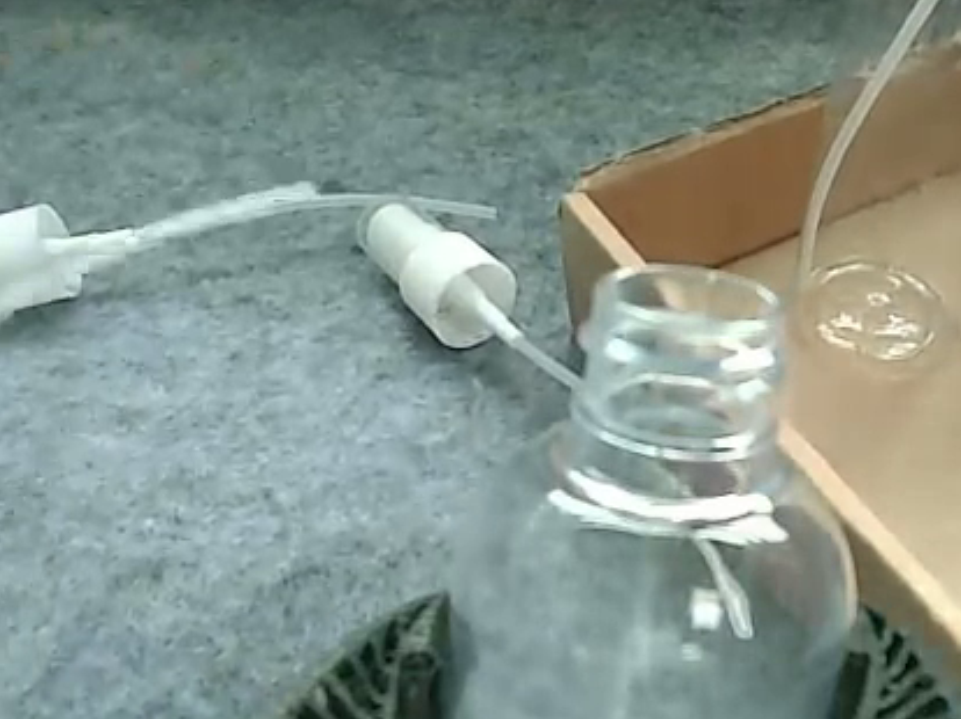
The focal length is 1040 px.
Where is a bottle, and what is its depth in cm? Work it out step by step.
Position in the image: (655, 578)
Edges: (454, 615), (845, 640)
Apparent span = sqrt((845 - 454)**2 + (640 - 615)**2) = 392 px
Actual span ~ 4.2 cm
Depth = focal length * actual span / apparent span = 1040 * 4.2 / 392 = 11.1 cm
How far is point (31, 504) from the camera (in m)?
0.222
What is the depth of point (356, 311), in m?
0.258
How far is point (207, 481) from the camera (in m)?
0.225
